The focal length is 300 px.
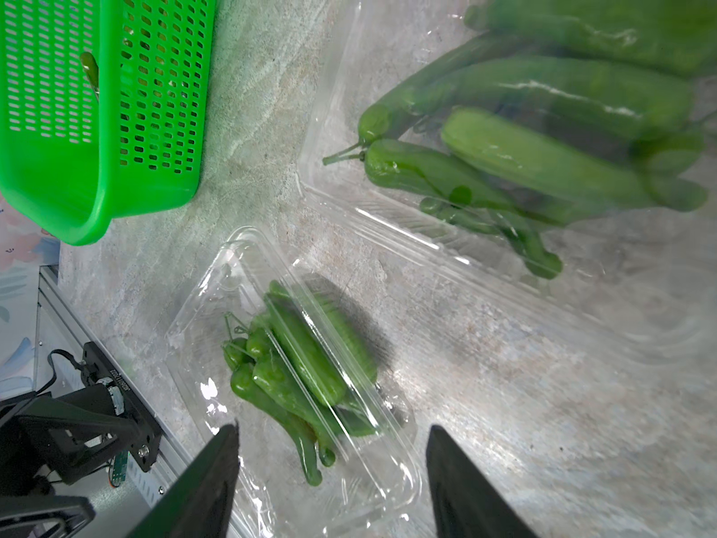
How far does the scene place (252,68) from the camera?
0.246 metres

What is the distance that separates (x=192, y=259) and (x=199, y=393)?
0.136 m

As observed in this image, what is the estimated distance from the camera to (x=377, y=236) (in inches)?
8.29

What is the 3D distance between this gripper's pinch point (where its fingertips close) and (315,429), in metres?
0.128

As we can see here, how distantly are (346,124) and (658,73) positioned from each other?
15.5 centimetres

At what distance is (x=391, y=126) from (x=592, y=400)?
0.552 ft

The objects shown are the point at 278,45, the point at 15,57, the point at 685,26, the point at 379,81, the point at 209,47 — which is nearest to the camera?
the point at 685,26

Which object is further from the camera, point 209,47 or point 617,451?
point 209,47

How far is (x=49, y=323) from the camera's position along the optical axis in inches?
19.80

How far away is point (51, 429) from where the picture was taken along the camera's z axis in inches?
7.92

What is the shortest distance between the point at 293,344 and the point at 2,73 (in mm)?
411

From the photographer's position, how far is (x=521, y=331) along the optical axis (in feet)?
0.581

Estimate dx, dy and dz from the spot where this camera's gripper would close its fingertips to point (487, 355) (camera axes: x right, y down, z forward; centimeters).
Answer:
(8.2, -0.2, 9.1)

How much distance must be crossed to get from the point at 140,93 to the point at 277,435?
0.282 metres

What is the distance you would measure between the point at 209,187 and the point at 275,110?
0.324ft

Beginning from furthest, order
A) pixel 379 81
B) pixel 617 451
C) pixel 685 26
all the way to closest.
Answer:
pixel 379 81, pixel 617 451, pixel 685 26

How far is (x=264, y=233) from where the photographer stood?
0.256m

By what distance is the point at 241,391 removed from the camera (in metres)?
0.202

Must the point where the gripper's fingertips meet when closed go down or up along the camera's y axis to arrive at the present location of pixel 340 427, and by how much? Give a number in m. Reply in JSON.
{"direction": "down", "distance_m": 0.050}

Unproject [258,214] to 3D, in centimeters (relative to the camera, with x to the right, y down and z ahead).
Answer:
(-8.8, -4.4, 25.7)

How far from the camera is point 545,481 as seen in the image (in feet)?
0.586

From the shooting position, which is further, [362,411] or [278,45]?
[278,45]

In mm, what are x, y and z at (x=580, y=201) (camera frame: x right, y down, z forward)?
(92, -27, 133)

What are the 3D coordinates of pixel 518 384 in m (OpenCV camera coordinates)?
(0.091, 0.062, 0.180)

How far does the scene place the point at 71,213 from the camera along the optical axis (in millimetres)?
245

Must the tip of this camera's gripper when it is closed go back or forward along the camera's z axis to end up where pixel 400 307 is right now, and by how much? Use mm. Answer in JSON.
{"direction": "forward", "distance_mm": 112}

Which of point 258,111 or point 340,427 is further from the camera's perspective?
point 258,111
